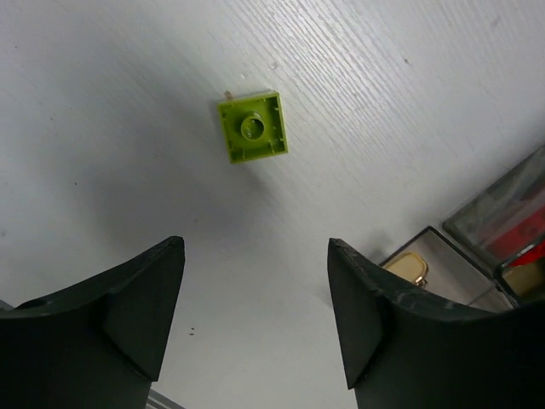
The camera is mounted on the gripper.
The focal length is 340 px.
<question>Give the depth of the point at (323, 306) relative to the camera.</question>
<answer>25.3 cm</answer>
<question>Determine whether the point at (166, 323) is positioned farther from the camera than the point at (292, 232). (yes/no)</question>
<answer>no</answer>
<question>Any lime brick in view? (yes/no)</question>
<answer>yes</answer>
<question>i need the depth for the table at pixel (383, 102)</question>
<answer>19.6 cm</answer>
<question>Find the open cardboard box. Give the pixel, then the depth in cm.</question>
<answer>I don't see any open cardboard box in this image.</answer>
